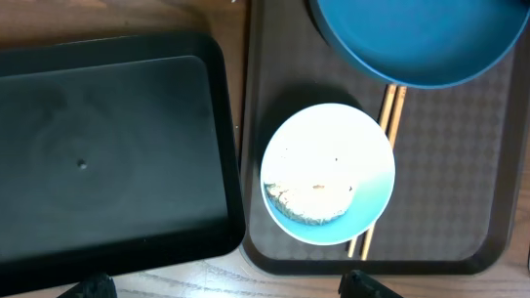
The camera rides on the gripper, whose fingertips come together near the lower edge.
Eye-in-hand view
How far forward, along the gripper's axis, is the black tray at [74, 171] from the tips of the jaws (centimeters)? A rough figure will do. 19 cm in the pointing direction.
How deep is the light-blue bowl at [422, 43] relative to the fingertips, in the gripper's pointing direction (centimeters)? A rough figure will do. About 26 cm along the axis.
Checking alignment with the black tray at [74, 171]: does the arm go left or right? Confirmed: left.
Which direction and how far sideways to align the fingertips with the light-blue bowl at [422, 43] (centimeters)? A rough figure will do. Something like 19 cm right.
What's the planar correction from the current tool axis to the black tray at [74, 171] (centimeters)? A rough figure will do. It's 14 cm left and 5 cm down in the gripper's frame.
